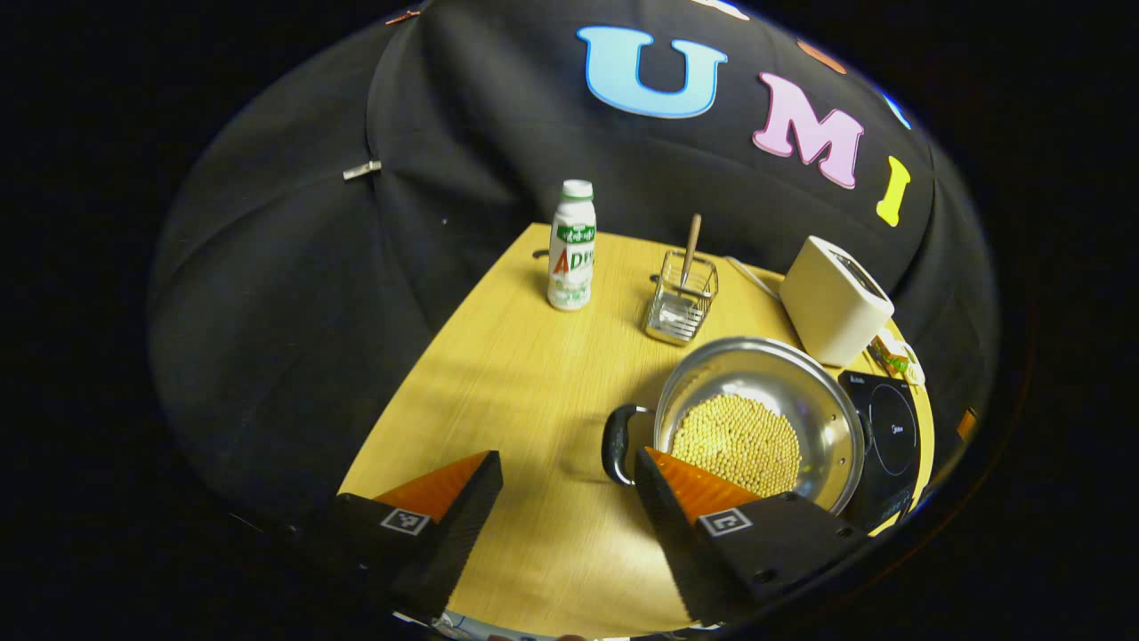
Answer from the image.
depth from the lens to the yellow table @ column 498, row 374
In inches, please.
It's about 12.7 inches away.

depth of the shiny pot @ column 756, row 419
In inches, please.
It's about 11.0 inches away.

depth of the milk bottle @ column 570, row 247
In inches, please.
It's about 13.2 inches away.

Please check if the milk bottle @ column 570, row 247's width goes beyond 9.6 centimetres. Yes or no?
no

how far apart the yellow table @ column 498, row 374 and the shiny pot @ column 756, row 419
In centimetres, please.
About 31.7 centimetres.

